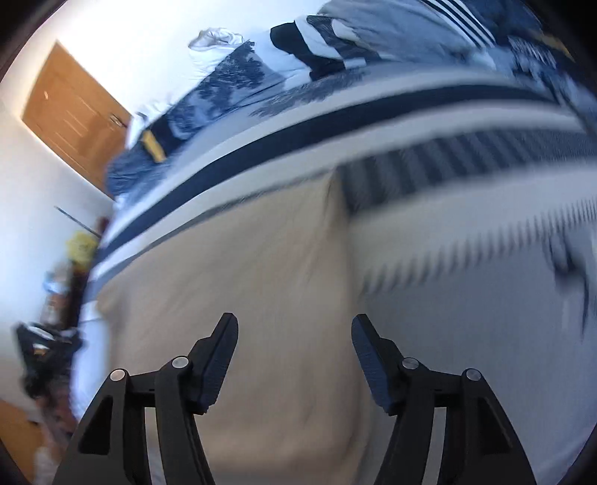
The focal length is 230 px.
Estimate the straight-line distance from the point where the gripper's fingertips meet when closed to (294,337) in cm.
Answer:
6.2

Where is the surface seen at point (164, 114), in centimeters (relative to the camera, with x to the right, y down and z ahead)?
(-49.8, -54.5, 65.1)

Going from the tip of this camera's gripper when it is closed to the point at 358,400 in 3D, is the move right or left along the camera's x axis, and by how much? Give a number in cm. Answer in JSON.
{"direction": "right", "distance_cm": 4.8}

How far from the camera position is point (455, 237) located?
0.170m

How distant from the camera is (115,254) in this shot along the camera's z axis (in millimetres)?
565

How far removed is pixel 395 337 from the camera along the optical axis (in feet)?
0.527

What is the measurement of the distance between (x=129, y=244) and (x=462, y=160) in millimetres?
739

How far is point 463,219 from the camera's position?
0.172 metres

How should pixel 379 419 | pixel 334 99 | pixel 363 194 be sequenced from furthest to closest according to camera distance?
pixel 334 99
pixel 363 194
pixel 379 419

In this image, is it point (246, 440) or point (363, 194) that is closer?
point (246, 440)

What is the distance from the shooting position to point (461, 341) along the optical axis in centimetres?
13.3

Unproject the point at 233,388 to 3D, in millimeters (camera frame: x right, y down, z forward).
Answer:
(-55, 119, 178)

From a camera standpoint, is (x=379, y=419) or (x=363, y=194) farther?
(x=363, y=194)

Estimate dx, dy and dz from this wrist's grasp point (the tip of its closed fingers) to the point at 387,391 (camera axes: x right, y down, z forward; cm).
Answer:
(3.0, 0.9, -6.6)

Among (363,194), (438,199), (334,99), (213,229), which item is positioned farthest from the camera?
(334,99)

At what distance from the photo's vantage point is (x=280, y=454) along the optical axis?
12.7 cm

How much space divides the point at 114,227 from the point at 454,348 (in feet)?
3.519

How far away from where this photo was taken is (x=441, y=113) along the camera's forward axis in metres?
0.242

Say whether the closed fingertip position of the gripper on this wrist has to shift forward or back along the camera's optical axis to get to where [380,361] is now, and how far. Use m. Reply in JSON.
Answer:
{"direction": "back", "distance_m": 0.054}

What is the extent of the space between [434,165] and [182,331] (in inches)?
13.97

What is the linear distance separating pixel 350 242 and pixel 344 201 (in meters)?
0.054

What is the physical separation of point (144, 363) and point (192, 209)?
284mm

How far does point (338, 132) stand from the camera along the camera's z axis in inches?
12.32

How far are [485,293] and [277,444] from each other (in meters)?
0.204

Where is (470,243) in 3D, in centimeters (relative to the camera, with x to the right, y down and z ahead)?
(15.7, -1.2, 16.1)

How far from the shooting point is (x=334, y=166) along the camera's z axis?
0.280 metres

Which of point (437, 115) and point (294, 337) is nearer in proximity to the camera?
point (294, 337)
